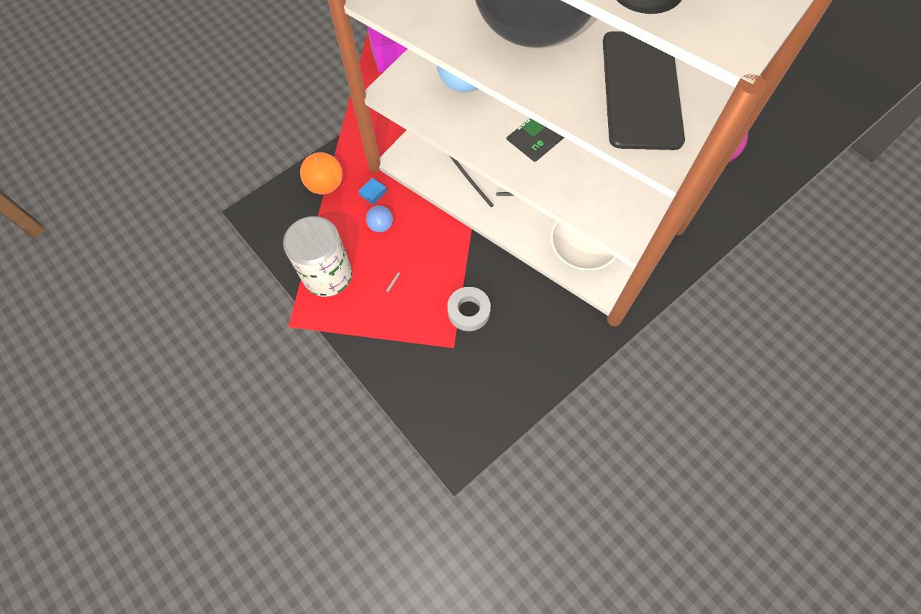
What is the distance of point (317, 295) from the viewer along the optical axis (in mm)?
886

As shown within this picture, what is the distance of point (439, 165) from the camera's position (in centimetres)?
97.1

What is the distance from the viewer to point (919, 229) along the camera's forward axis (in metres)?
1.928

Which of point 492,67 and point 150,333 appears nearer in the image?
point 492,67

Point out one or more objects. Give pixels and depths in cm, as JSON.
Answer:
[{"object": "can", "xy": [318, 256], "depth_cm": 79.4}]

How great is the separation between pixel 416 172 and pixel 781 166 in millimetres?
587

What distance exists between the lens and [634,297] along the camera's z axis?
777 mm

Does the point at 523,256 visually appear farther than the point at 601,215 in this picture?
Yes

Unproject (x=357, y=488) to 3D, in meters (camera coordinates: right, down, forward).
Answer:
(-0.278, 0.488, 1.632)

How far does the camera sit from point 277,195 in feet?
3.170

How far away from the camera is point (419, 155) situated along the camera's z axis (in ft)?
3.212

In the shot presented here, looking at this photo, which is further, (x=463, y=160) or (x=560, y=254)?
(x=560, y=254)

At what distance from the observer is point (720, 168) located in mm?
772

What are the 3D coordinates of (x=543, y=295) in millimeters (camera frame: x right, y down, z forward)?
(122, -16, 892)

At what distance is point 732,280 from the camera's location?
186.4 cm

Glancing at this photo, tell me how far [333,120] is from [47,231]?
39.04 inches

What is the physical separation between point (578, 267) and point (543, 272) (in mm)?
52

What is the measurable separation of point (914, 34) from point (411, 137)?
3.025 ft
